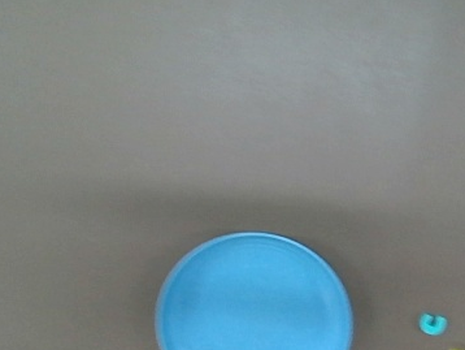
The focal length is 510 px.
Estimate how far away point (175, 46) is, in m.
0.475
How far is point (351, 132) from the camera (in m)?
0.490
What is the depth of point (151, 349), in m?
0.552
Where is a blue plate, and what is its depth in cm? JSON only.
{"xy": [252, 312], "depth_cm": 53.3}
